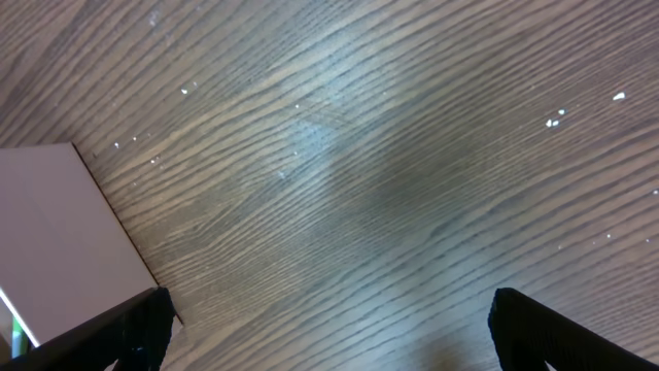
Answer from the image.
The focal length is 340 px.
(1) Give me the range from the camera to the spot at 62,109.
(A) 162.1 cm (B) 49.5 cm (C) 27.4 cm (D) 89.6 cm
Solution: (C)
(2) Give me the range from the camera to the spot at 363,255.
(A) 81.6 cm (B) 26.6 cm (C) 142.8 cm (D) 46.6 cm
Solution: (B)
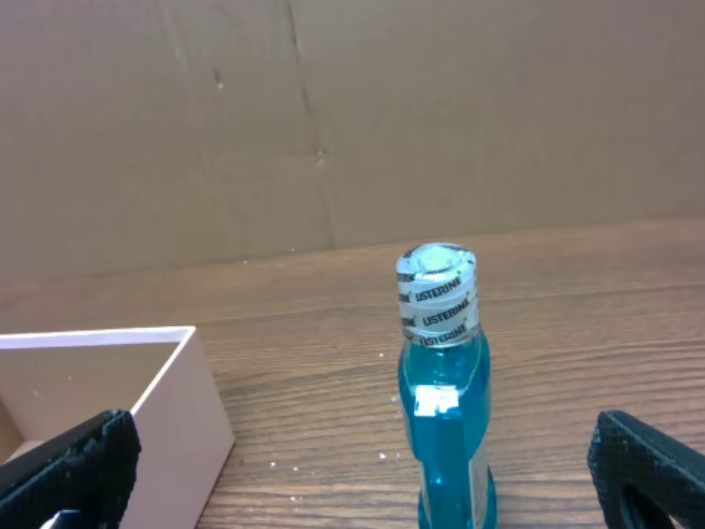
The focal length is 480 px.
(3) Give me the range from the camera to the spot at 50,328.
(A) 56.6 cm (B) 213.3 cm (C) 109.9 cm (D) 29.2 cm
Solution: (A)
(4) Give me the range from the camera to the spot at 63,378.
(A) 34.7 cm (B) 131.2 cm (C) 67.5 cm
Solution: (A)
